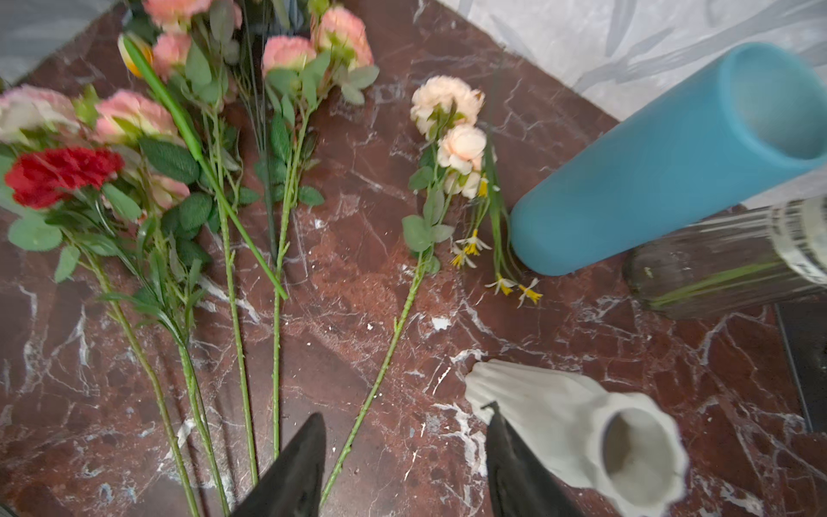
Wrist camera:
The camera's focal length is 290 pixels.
Prompt: Does sliding the pink flowers at [447, 121] across to the white ribbed vase at [582, 430] bring it closer to the camera or take it farther from the camera?
Response: Closer.

Prompt: Along the camera's axes, how far is it from the pink flowers at [447, 121] to the blue vase at [648, 179] in each of left/right, up/down and forward/back?
Response: Right 11.1 cm, down 9.5 cm, back 13.3 cm.

Prompt: So the gripper's too far from the white ribbed vase at [582, 430] — which way should it move in the image, up or down?
Response: Down.

Prompt: Is the white ribbed vase at [582, 430] hovering to the left of the claw?
Response: No.

